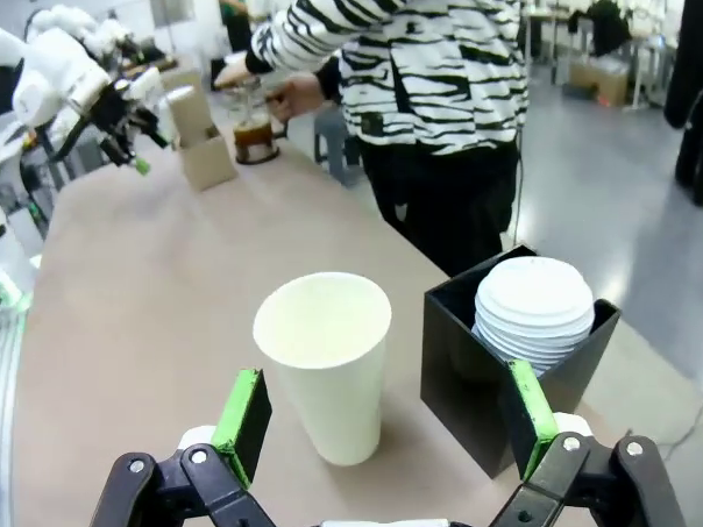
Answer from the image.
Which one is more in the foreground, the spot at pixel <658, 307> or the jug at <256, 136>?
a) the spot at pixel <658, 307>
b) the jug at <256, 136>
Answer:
b
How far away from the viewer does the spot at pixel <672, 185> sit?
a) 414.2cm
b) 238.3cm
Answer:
b
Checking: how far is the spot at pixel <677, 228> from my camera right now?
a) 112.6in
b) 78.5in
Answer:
b
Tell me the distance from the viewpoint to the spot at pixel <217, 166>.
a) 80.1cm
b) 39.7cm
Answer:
a
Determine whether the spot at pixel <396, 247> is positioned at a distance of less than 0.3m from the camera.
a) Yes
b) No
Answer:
b
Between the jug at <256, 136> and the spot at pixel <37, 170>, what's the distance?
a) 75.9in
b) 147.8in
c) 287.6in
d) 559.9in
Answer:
a
